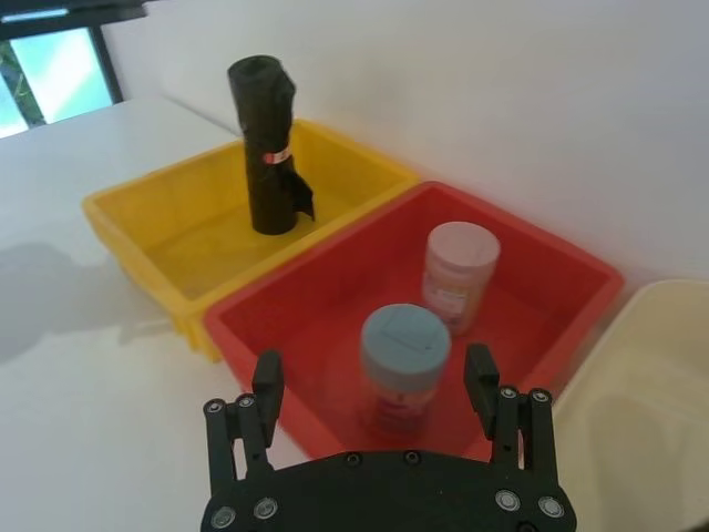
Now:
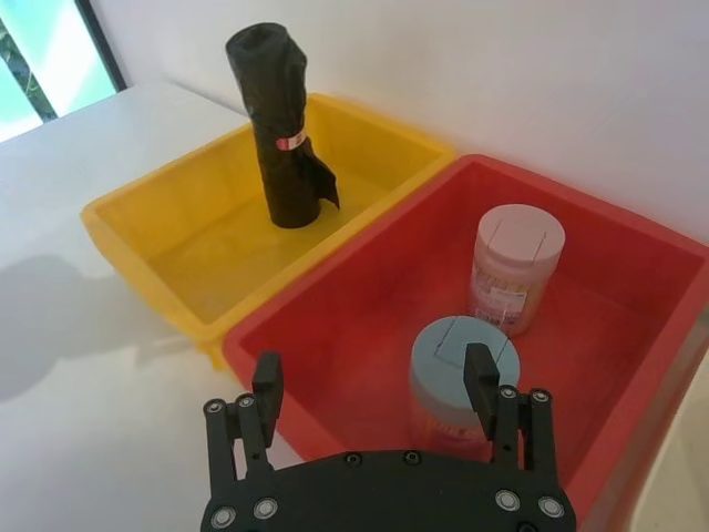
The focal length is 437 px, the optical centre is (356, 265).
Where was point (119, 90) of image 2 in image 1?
[115, 102]
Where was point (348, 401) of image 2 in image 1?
[309, 380]
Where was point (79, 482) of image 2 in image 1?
[60, 439]
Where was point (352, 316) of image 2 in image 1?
[318, 309]
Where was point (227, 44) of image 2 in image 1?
[229, 70]
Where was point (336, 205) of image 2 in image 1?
[311, 218]
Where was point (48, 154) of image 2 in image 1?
[45, 153]
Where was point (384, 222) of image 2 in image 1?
[351, 229]
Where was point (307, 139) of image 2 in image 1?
[290, 156]
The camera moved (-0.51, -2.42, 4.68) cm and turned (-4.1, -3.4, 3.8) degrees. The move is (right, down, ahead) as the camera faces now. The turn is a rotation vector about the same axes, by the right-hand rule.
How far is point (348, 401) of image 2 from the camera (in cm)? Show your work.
Same point in image 1: (309, 380)
Lens distortion: small
Without the rotation = (309, 380) rotated by (4.1, 3.4, -3.8) degrees = (342, 349)
Shift in y = 349 − 401 = -52 px
Pixels from centre = 349 − 265 = 84 px
Depth = (focal length × move down − pixels from centre × move ahead) / shift = (437 × (-2.42) − 84 × 4.68) / (-52) = (-1057.54 − 393.12) / (-52) = -1450.66 / (-52) = 27.9 cm
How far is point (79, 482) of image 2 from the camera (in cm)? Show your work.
Same point in image 1: (60, 439)
Lens distortion: small
Without the rotation = (60, 439) rotated by (4.1, 3.4, -3.8) degrees = (114, 415)
Shift in y = 415 − 482 = -67 px
Pixels from centre = 415 − 265 = 150 px
Depth = (focal length × move down − pixels from centre × move ahead) / shift = (437 × (-2.42) − 150 × 4.68) / (-67) = (-1057.54 − 702) / (-67) = -1759.54 / (-67) = 26.3 cm
